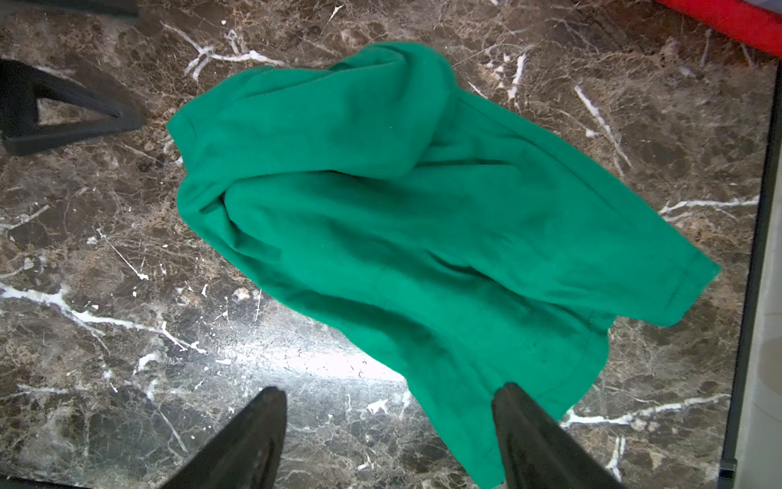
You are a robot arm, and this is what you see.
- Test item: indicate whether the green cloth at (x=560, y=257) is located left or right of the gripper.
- right
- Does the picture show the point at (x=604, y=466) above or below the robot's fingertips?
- below
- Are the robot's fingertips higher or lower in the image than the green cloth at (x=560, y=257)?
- lower
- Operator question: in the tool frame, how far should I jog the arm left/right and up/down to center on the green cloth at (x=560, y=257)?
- 143 mm to the right / 26 mm down
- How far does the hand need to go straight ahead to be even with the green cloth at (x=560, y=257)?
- roughly 142 mm
